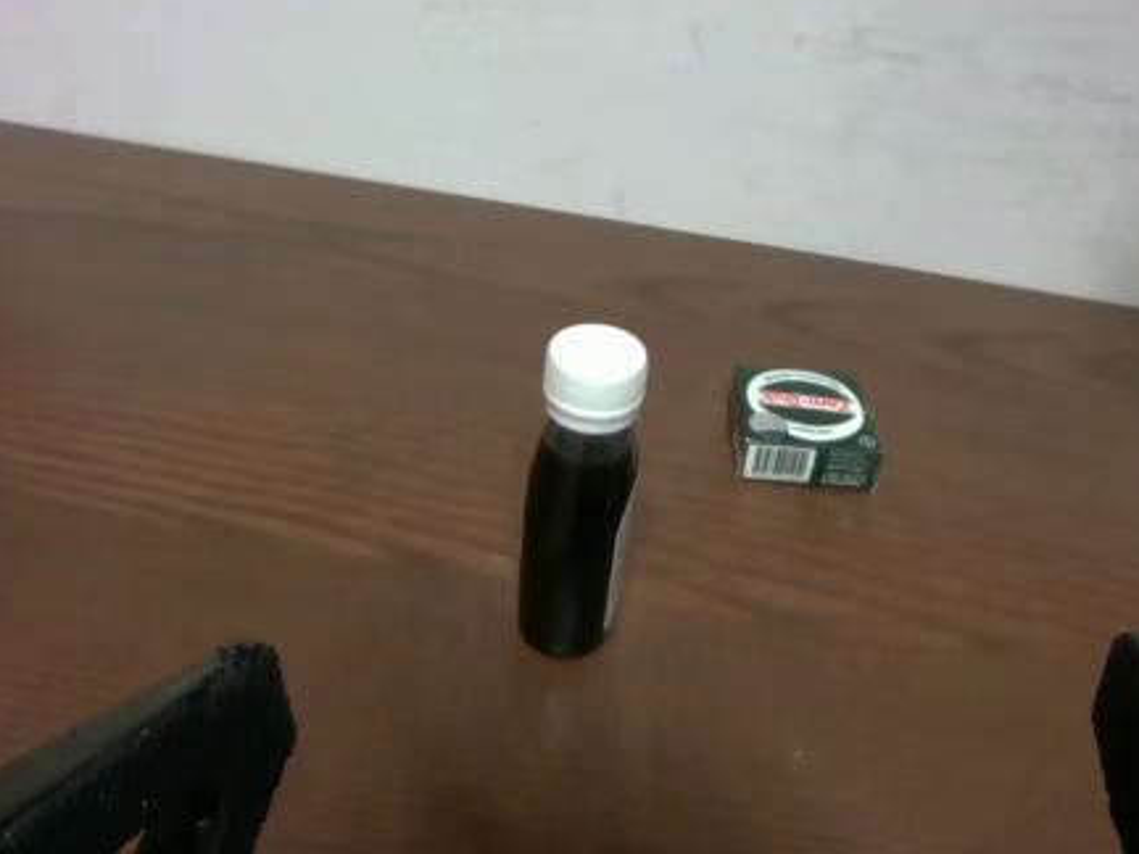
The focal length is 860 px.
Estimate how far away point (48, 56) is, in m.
0.592
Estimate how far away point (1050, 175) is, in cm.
57.6
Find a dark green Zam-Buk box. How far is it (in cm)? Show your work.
Position in the image: (805, 436)
Edge pixels: (731, 420), (873, 433)
Span in the image = √((873 − 731)² + (433 − 420)²) = 143 px
Physical span ≈ 6.5 cm
Depth = focal length × physical span / span in the image = 860 × 6.5 / 143 = 39.1 cm
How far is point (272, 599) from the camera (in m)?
0.297
